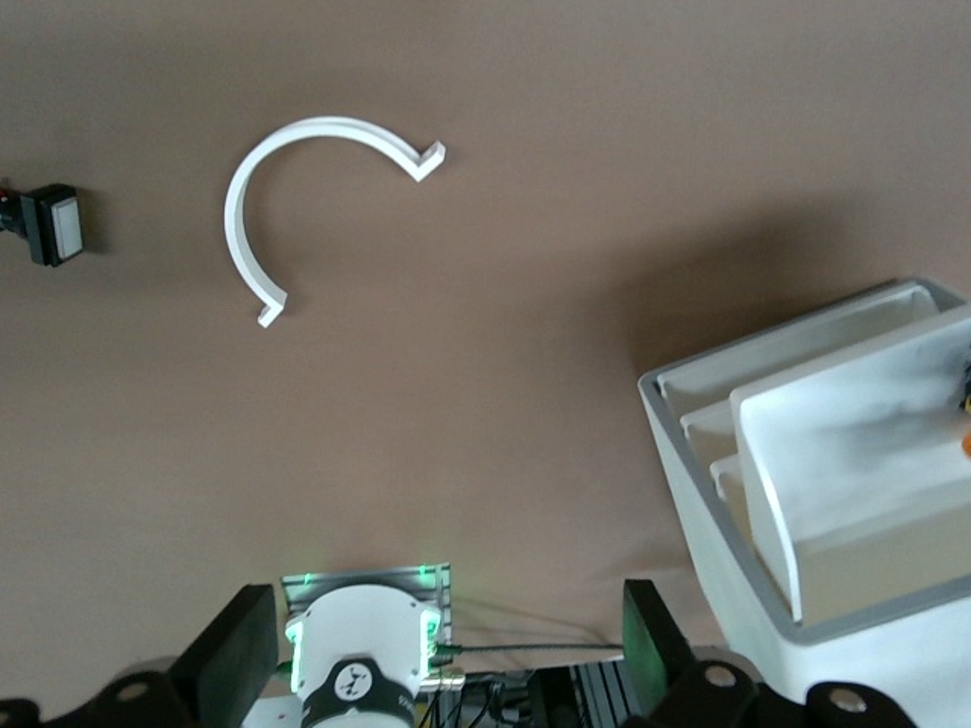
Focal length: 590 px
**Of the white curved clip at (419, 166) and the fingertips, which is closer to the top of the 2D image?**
the white curved clip at (419, 166)

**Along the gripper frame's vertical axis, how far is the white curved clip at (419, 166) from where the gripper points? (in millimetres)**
183 mm up

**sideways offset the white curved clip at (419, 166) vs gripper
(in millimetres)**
40 mm to the left

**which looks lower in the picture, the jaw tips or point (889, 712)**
point (889, 712)

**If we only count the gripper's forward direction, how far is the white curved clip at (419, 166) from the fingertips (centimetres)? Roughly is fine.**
26 cm

